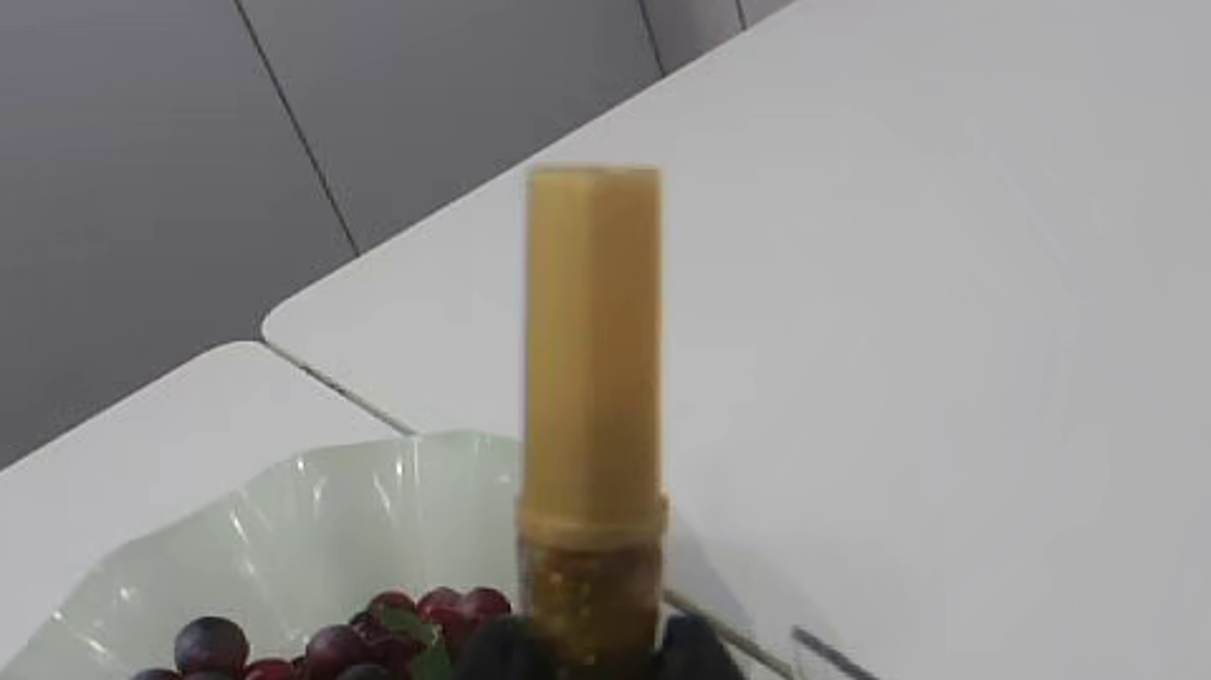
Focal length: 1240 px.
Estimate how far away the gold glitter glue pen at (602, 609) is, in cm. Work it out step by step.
True span ≈ 1.1 cm
Endpoints: (527, 609), (656, 609)
Span in pixels = 656 - 527 = 129 px
Depth = focal length × true span / span in pixels = 1240 × 1.1 / 129 = 10.6 cm
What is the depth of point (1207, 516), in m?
0.362
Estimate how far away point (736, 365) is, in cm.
51.2
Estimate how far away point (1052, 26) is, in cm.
69.5
